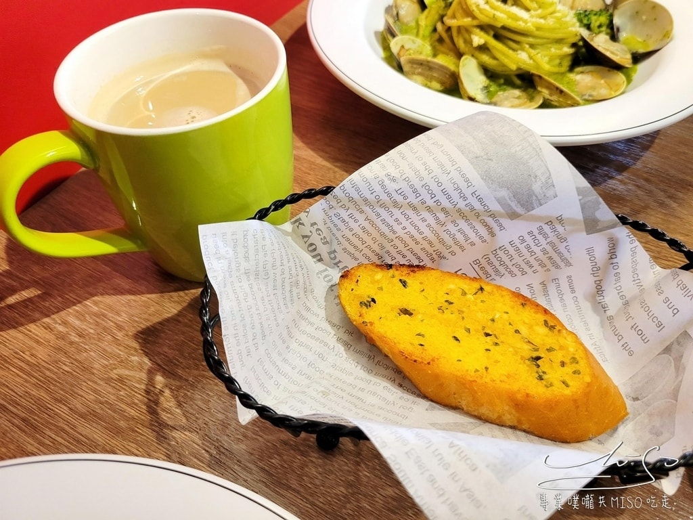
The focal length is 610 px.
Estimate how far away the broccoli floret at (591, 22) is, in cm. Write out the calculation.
Opposite edges: (575, 15), (612, 15)
Physical size ≈ 2.5 cm
Size in pixels = 612 - 575 = 37 px
Depth = focal length × physical size / size in pixels = 610 × 2.5 / 37 = 41.2 cm
